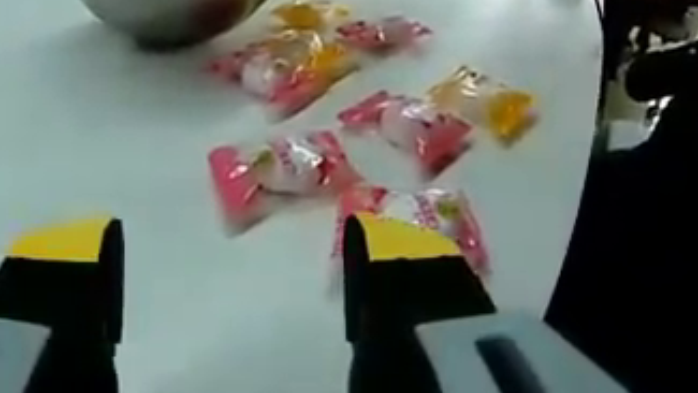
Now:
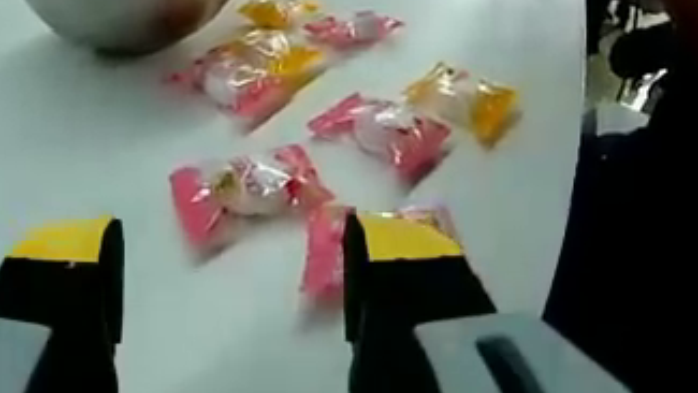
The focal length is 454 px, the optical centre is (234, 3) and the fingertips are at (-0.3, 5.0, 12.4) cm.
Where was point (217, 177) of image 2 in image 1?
[255, 155]
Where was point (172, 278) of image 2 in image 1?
[206, 247]
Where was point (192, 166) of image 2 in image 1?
[229, 146]
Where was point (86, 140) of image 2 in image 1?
[125, 123]
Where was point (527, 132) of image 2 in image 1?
[542, 133]
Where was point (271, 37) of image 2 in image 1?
[305, 36]
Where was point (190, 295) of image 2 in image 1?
[221, 265]
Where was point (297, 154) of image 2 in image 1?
[328, 139]
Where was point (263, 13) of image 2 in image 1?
[296, 15]
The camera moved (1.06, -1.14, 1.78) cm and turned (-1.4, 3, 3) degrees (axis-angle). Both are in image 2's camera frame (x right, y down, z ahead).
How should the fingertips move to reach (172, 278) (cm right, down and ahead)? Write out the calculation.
In image 1: (206, 247)
Lens distortion: too large to triangulate
Depth ≈ 16.3 cm
Right of the camera ≈ -2.5 cm
Down from the camera ≈ 11.4 cm
From the fingertips = (right, down, depth) − fingertips = (-2.5, 11.4, 16.3) − (-0.3, 5.0, 12.4) = (-2.2, 6.4, 3.9) cm
Between the fingers? no
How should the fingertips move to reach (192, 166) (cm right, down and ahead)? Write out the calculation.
In image 1: (229, 146)
Lens distortion: too large to triangulate
Depth ≈ 21.9 cm
Right of the camera ≈ -2.1 cm
Down from the camera ≈ 8.2 cm
From the fingertips = (right, down, depth) − fingertips = (-2.1, 8.2, 21.9) − (-0.3, 5.0, 12.4) = (-1.8, 3.2, 9.5) cm
Between the fingers? no
